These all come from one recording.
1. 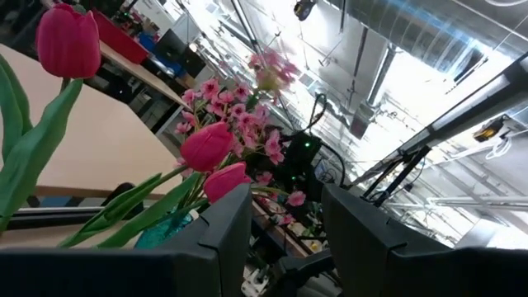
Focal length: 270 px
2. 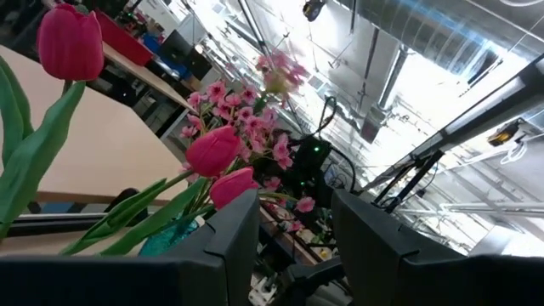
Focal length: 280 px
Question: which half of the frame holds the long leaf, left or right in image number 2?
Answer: Left.

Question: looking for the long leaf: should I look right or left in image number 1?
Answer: Left.

